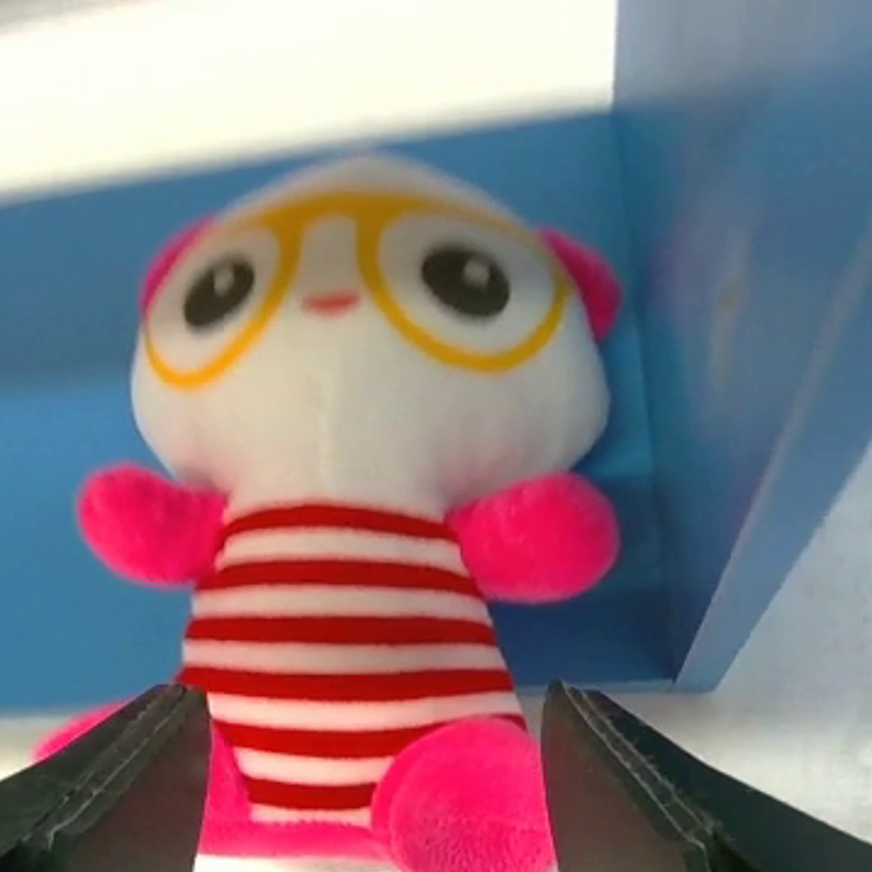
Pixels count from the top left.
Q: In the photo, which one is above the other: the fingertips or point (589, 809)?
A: the fingertips
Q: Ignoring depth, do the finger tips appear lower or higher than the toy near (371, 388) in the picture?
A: lower
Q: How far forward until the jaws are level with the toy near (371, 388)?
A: 9.6 cm
